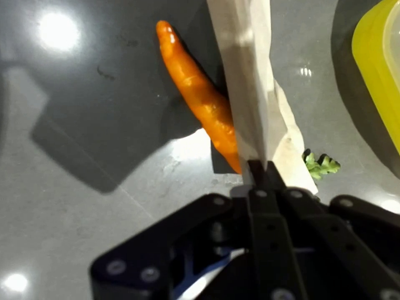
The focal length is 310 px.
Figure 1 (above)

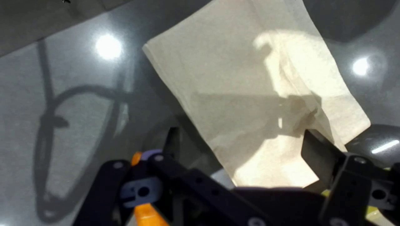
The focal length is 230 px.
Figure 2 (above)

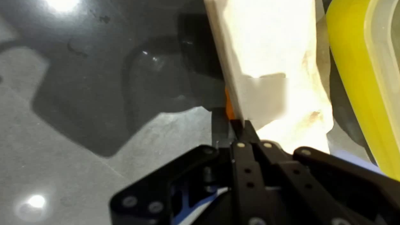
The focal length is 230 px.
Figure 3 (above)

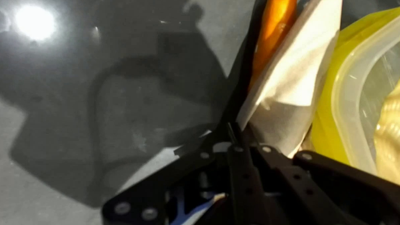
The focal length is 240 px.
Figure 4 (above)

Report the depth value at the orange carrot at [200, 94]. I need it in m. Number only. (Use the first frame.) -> 0.230
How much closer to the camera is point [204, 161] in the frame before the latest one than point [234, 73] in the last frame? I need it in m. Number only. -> 0.076
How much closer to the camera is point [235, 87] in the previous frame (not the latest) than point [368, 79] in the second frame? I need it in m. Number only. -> 0.032
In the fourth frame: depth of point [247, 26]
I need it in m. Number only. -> 0.180
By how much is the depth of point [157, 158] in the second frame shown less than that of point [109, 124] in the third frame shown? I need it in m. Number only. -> 0.091
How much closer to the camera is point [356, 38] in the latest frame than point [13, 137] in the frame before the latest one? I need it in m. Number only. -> 0.028
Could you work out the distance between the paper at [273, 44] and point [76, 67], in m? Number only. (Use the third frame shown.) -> 0.150
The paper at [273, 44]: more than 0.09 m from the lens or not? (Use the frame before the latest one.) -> yes
